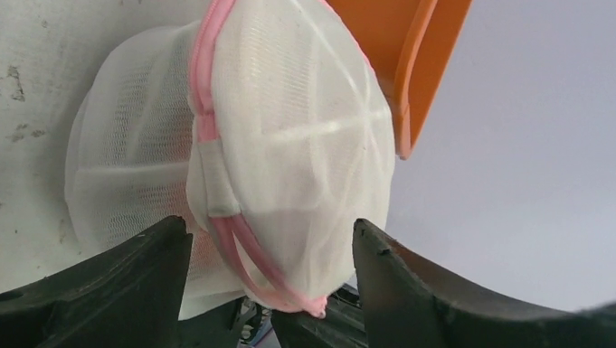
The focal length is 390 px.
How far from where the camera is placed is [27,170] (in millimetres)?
163

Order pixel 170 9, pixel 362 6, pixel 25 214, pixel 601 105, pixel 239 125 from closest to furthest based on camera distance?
pixel 239 125 → pixel 25 214 → pixel 170 9 → pixel 362 6 → pixel 601 105

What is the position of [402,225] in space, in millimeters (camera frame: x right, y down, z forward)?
(181, 100, 771)

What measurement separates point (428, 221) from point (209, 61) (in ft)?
2.287

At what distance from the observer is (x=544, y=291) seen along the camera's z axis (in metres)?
0.692

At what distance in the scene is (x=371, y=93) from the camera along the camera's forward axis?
0.184m

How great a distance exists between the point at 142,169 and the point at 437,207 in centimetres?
67.5

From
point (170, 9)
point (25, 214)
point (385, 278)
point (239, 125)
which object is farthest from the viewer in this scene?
point (170, 9)

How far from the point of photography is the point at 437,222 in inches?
29.51

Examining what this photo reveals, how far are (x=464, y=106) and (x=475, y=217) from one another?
203mm

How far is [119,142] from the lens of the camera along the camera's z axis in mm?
153

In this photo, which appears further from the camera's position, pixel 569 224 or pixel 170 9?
pixel 569 224

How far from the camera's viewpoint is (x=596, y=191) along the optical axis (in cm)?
66.6

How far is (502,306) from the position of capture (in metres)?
0.069

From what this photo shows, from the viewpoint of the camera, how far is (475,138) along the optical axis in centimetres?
72.6

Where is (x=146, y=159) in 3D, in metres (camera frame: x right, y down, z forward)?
(-0.064, -0.006, 0.151)

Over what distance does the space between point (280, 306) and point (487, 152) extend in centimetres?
66.4

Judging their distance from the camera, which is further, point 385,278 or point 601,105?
point 601,105

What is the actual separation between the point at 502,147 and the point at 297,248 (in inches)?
26.38

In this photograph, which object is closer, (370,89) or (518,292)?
(370,89)

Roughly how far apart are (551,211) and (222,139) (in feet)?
2.367

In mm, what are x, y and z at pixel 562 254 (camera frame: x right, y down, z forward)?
(428, 136, 682)

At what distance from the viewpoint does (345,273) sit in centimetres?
17.5
